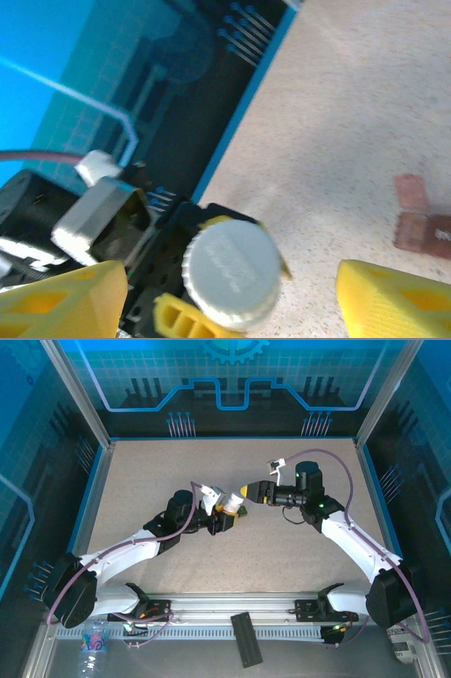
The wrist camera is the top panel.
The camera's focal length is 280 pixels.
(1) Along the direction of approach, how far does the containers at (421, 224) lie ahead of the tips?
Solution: approx. 15.0 cm
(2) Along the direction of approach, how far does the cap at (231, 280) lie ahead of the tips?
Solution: approx. 1.4 cm
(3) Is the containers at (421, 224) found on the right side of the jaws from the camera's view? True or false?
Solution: true
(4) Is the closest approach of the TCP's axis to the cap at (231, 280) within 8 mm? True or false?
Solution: false
